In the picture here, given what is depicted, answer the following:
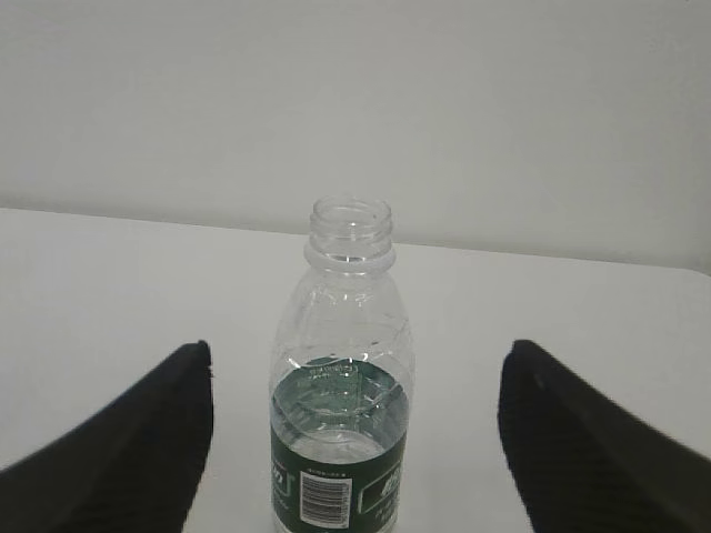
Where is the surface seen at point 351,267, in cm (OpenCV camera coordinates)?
(-0.2, 0.7, 18.7)

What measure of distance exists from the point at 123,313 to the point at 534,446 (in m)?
0.380

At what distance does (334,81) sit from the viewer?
48.5 centimetres

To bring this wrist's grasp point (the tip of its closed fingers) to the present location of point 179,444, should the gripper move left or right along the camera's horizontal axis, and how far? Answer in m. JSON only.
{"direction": "left", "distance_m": 0.031}

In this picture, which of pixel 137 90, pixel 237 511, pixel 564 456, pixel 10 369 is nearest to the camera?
pixel 564 456

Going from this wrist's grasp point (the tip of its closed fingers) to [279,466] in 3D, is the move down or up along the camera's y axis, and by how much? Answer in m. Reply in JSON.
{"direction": "down", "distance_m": 0.065}

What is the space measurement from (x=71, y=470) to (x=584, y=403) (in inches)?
2.98

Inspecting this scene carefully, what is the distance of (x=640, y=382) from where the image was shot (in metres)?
0.383

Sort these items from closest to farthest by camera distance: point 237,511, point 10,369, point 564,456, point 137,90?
point 564,456 < point 237,511 < point 10,369 < point 137,90

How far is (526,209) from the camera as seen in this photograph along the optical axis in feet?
1.775

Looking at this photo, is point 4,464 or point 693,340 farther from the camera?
point 693,340

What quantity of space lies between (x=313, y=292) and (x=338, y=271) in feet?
0.060

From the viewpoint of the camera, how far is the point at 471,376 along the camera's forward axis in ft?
1.235

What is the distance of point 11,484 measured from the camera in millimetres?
69

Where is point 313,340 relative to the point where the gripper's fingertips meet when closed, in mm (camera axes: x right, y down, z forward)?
(-16, 10, 85)

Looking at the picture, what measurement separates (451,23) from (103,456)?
450mm

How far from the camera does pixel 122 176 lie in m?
0.545

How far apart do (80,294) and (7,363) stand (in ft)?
0.281

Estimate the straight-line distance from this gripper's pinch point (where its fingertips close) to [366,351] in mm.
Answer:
85

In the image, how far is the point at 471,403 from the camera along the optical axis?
1.158ft

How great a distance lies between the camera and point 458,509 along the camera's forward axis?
0.283 m

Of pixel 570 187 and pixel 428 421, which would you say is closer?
pixel 428 421

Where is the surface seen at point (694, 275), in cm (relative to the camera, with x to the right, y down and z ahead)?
(32.6, 2.8, 53.3)

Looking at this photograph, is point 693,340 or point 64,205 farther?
point 64,205

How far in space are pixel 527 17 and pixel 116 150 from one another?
1.288ft

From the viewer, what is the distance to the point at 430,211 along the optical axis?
54.7 centimetres

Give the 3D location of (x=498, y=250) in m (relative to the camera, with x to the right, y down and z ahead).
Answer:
(0.146, 0.004, 0.567)
